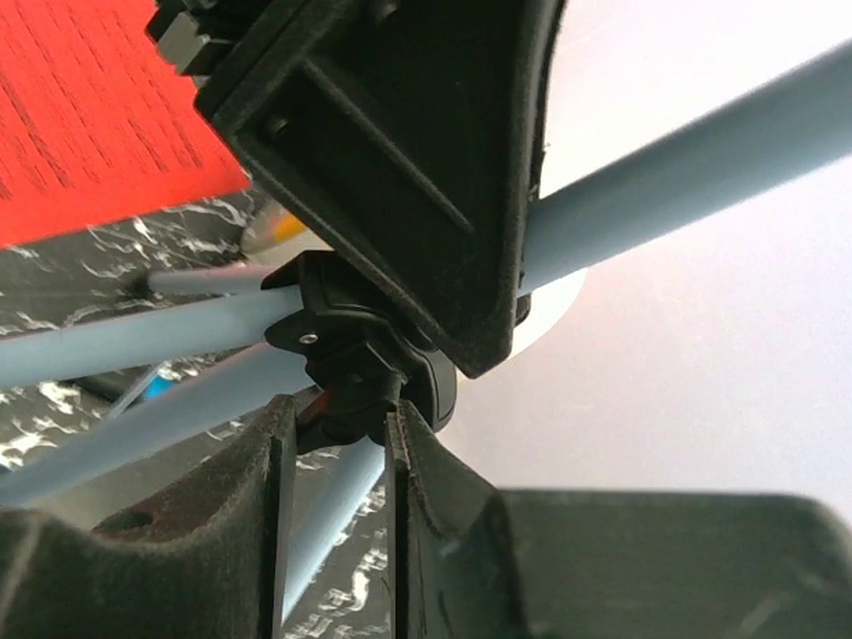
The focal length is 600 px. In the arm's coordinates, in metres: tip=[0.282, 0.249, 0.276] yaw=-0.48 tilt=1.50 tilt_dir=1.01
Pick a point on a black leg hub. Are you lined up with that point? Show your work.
Black leg hub: at (360, 346)
Where the gripper would land if it went straight down: (341, 408)
Offset right in the picture ≈ -0.007 m, ignoring height (the point only appears right of the landing spot because of the viewpoint)
Offset up in the picture ≈ 0.010 m
Picture right, in the arm's axes = (cos(yaw), sin(yaw)) = (cos(-0.48), sin(-0.48)) = (0.887, -0.462)
Picture up, in the arm's axes = (-sin(yaw), cos(yaw)) = (0.462, 0.887)
Move = offset right · picture right + offset up · picture up = -0.007 · (0.887, -0.462) + 0.010 · (0.462, 0.887) = (-0.002, 0.012) m
New position = tip + move = (0.282, 0.249) + (-0.002, 0.012) = (0.280, 0.261) m
Distance to move = √((-0.002)² + 0.012²) = 0.012 m
Lined up (within 0.02 m)? 0.012 < 0.02, so yes
